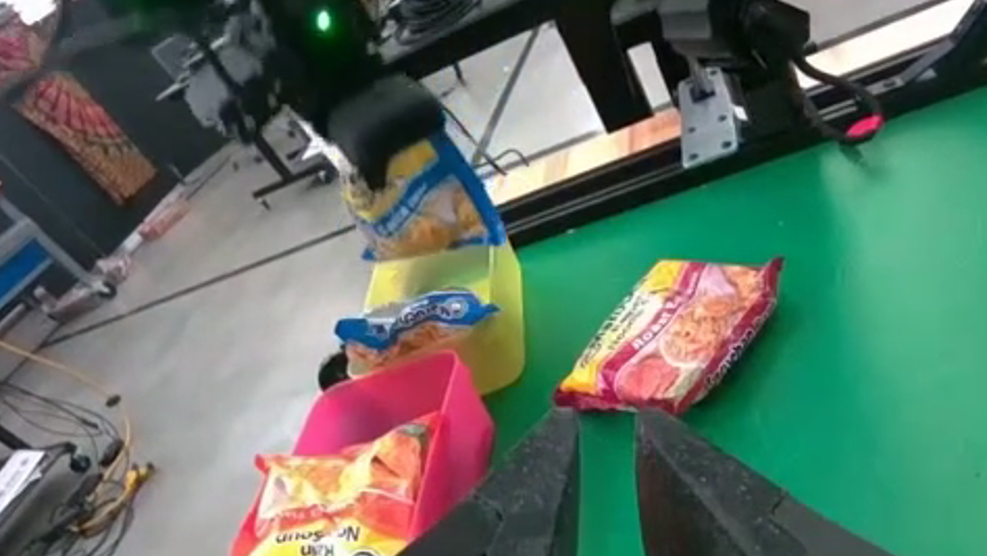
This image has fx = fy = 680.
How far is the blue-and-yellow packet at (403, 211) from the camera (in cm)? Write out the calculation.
Actual span: about 10.6 cm
Endpoints: (359, 228), (482, 183)
Span in the image = sqrt((482 - 359)^2 + (228 - 183)^2) = 131 px
Distance = focal length * actual span / span in the image = 680 * 10.6 / 131 = 55.0 cm
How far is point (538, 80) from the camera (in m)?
3.643
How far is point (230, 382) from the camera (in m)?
2.741
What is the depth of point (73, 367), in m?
3.687
